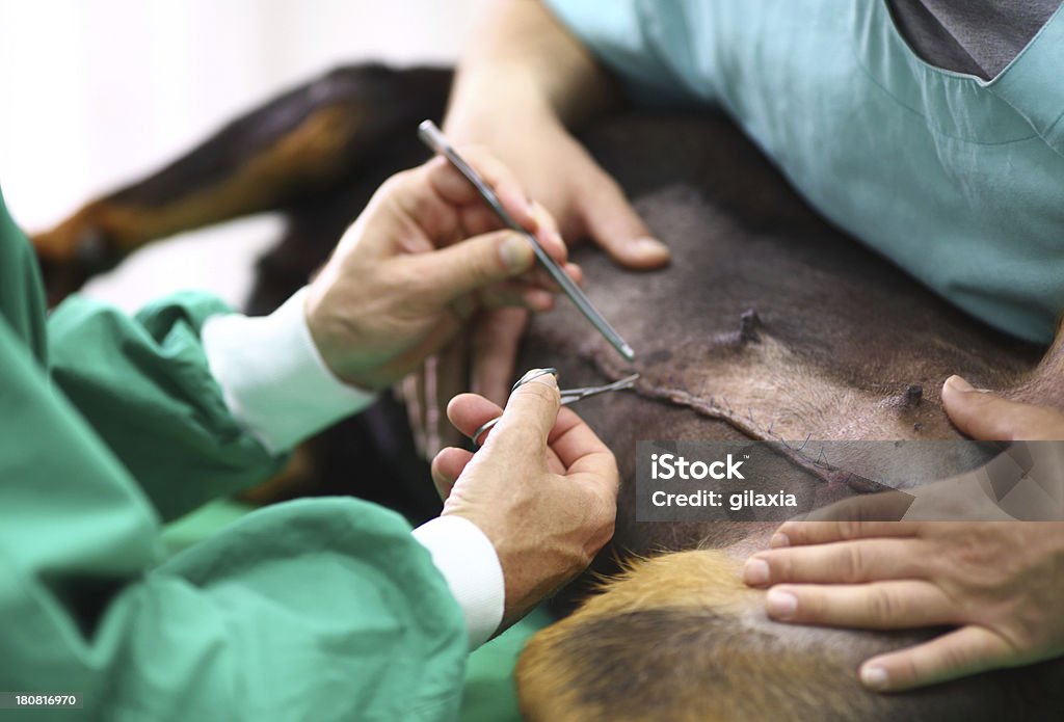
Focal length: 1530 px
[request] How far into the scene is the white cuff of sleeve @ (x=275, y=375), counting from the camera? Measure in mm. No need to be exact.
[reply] 761 mm
